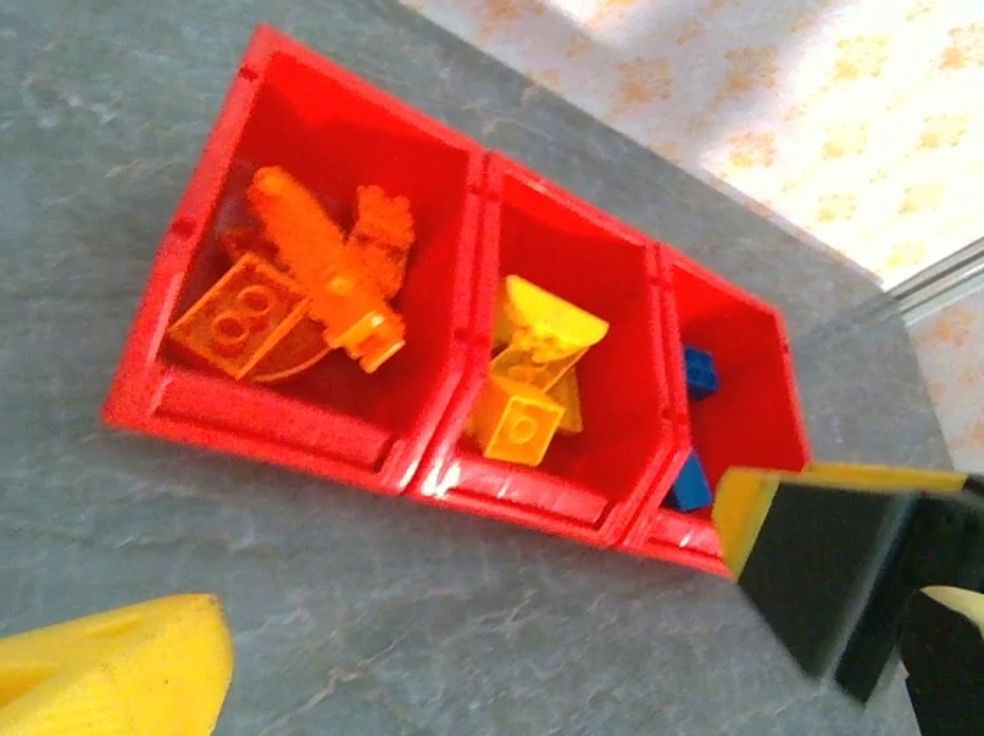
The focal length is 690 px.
| left or right the orange lego at [360, 325] | left |
| side shift to align with the blue brick at [698, 361] (m) | right 0.097 |
| the blue brick at [698, 361] camera range (m) | 0.490 |
| TCP to the orange lego at [360, 325] along tool axis (m) | 0.191 |
